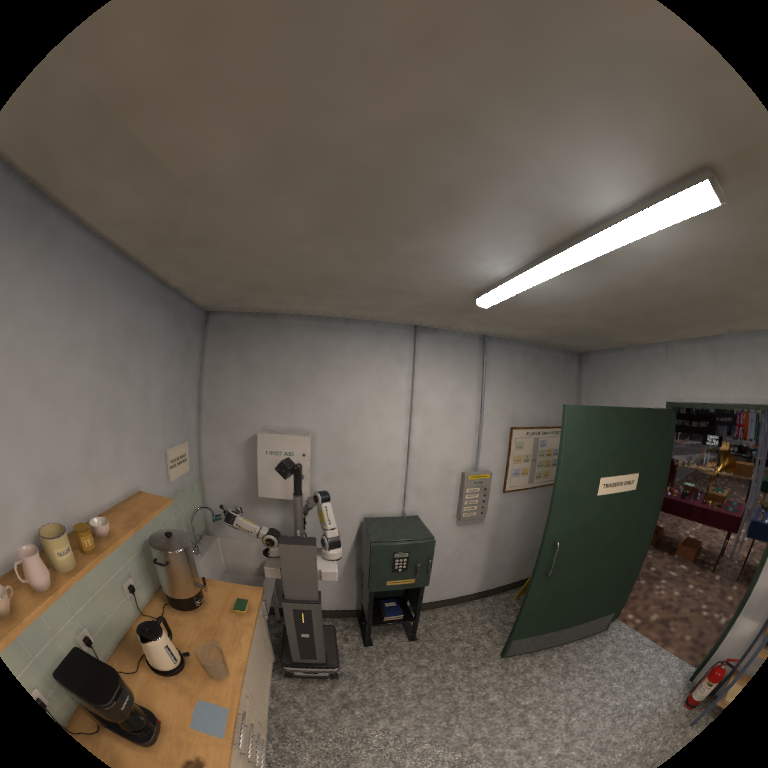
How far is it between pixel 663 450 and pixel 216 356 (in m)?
3.393

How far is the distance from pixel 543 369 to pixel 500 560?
75.26 inches

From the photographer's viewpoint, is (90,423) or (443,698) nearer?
(90,423)

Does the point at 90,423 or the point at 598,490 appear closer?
the point at 90,423

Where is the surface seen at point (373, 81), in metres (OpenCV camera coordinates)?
(-0.018, -0.506, 0.280)

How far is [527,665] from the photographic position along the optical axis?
1.214 metres

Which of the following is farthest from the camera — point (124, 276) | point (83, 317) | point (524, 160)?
point (124, 276)

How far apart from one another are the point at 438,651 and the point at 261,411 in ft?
7.821

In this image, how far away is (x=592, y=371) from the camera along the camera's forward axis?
2.285 metres

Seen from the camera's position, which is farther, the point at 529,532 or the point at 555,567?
the point at 529,532

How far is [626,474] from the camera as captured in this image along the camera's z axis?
1354mm

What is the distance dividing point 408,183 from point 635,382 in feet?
8.071

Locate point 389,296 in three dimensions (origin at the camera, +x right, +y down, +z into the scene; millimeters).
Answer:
(30, -473, 1488)

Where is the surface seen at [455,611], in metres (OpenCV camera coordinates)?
(0.687, 2.186, 2.056)

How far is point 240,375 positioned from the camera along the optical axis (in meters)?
1.853

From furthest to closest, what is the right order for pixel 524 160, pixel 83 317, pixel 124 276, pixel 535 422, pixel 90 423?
pixel 535 422, pixel 124 276, pixel 90 423, pixel 83 317, pixel 524 160

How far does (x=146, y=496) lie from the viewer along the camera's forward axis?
95.8 centimetres

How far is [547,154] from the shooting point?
0.386 m

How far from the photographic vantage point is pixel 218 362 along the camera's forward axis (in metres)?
1.819

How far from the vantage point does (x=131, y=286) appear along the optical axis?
875 mm

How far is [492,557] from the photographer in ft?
7.378

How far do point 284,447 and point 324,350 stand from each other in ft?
2.391

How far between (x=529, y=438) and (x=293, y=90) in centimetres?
268.8
